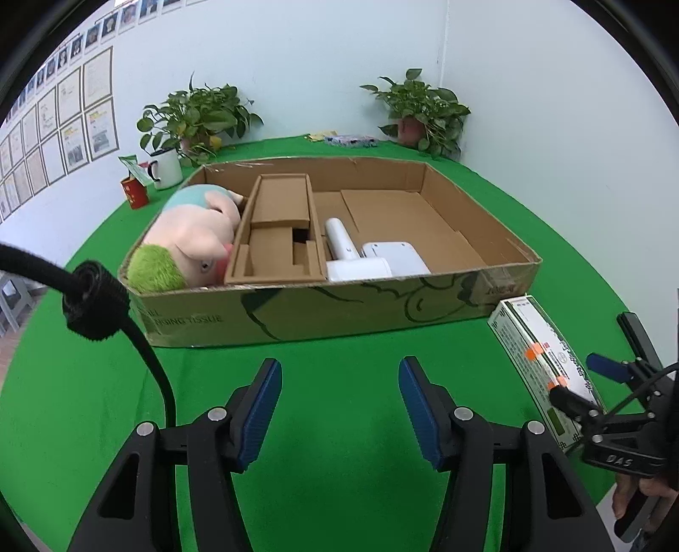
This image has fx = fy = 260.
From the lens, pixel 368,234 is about 14.6 inches away.
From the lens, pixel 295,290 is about 7.5 inches away.
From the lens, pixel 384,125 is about 41.7 inches away.
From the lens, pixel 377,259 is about 9.2 inches away.
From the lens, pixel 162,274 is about 6.6 inches away.
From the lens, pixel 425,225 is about 15.9 inches away.
